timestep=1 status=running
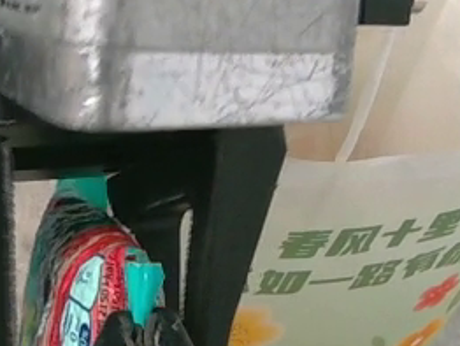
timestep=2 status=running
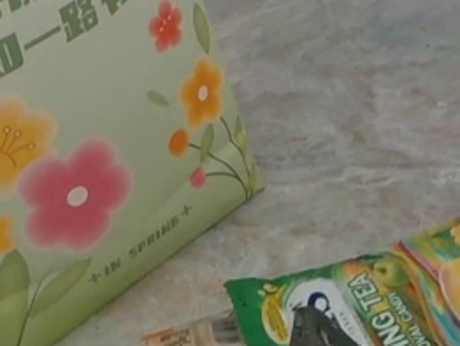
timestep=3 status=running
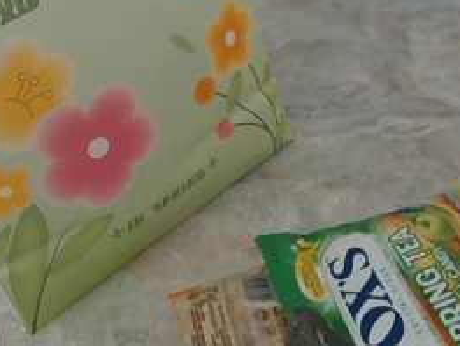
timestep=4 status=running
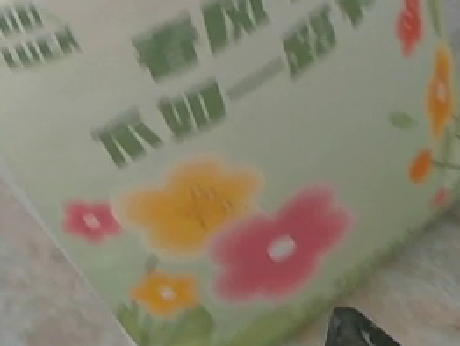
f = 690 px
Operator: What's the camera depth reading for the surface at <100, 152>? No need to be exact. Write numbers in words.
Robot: Twenty-three centimetres.
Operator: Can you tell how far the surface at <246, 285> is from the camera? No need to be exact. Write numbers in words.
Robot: Thirty-one centimetres.
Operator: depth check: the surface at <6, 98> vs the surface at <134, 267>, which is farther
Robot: The surface at <134, 267>.
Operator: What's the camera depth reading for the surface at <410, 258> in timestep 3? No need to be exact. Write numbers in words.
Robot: Thirty-four centimetres.
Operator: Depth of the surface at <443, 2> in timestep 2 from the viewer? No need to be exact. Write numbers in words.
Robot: Sixty-four centimetres.
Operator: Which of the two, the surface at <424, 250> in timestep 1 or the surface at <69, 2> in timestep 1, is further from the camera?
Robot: The surface at <424, 250> in timestep 1.
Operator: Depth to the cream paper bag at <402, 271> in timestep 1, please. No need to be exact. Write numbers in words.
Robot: Thirty-three centimetres.
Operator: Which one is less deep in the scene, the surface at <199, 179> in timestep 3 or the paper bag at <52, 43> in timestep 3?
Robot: The paper bag at <52, 43> in timestep 3.
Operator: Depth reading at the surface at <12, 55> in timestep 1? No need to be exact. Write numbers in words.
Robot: Nine centimetres.
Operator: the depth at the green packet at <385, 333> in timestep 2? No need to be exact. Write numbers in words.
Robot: Thirty-four centimetres.
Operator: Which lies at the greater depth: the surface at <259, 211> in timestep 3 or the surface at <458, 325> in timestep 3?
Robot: The surface at <259, 211> in timestep 3.
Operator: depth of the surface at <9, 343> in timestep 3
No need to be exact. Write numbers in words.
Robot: Thirty-nine centimetres.
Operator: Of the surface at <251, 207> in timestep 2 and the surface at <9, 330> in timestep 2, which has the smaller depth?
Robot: The surface at <9, 330> in timestep 2.
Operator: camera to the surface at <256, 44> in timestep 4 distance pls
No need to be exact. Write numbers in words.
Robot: Twenty-three centimetres.
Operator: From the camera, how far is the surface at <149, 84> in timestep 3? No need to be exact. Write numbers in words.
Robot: Thirty-five centimetres.
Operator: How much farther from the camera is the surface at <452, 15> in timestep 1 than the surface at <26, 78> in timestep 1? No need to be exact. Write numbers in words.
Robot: Thirty-one centimetres.
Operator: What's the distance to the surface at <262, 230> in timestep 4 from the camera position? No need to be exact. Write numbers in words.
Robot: Twenty-nine centimetres.
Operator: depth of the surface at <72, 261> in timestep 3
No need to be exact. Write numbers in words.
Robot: Thirty-eight centimetres.
